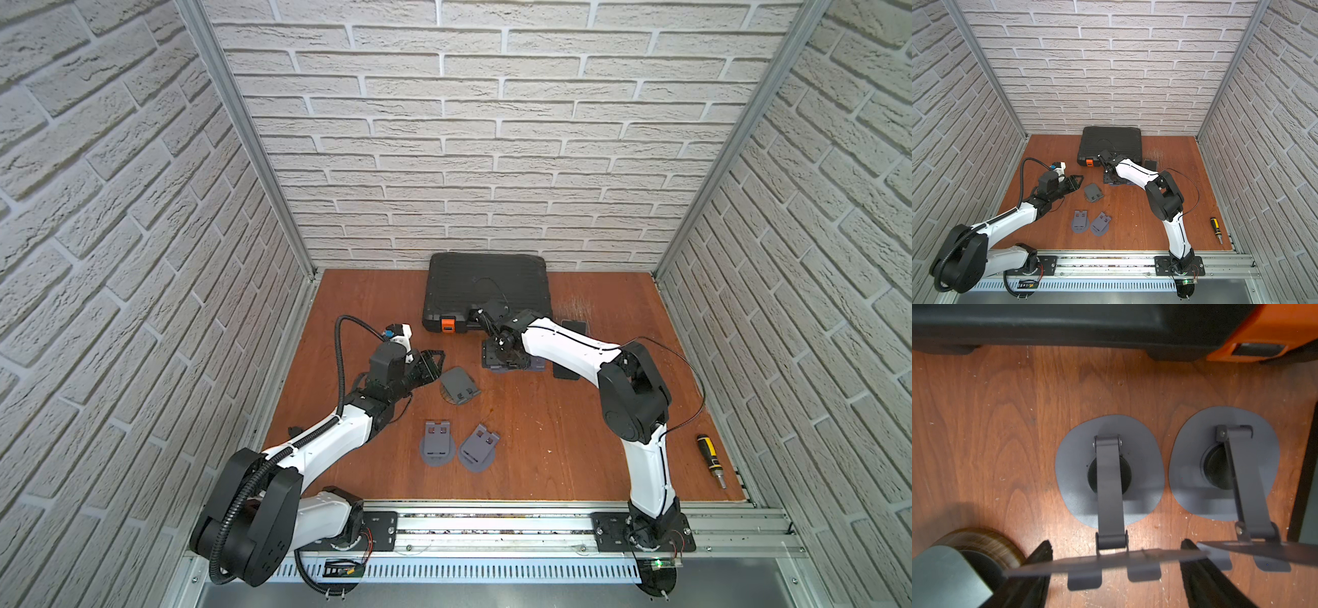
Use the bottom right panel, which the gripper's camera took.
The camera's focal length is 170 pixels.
What is the distance between the camera and the surface at (x=1038, y=451)? Tell me briefly.
Its depth is about 13.4 cm.
how far apart the surface at (x=1038, y=451) and the opened phone stand at (x=1108, y=473)
Tell me briefly.
Estimated: 6.2 cm.
Depth estimate for the opened phone stand at (x=1108, y=473), please. Tell me briefly.
The depth is 11.1 cm.
The surface at (x=1022, y=383) from the surface at (x=1005, y=506), distance? Tell me briefly.
Around 9.1 cm.
how far the surface at (x=1125, y=360) from the surface at (x=1199, y=392)
Tell me briefly.
I'd say 6.0 cm.
